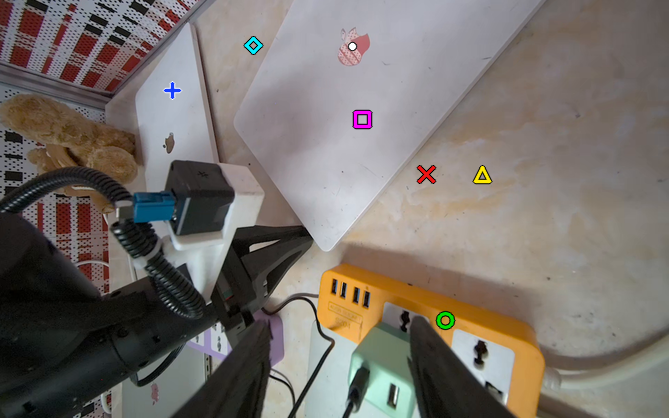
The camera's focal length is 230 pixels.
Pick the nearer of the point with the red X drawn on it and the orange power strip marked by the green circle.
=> The orange power strip marked by the green circle is nearer the lens.
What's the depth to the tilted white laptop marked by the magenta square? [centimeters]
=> Around 21.4 centimeters.
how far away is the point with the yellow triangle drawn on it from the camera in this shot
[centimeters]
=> 17.8 centimeters from the camera.
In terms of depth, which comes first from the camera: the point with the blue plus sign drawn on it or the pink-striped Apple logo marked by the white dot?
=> The pink-striped Apple logo marked by the white dot, by the look of it.
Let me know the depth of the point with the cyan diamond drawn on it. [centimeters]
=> About 31.5 centimeters from the camera.
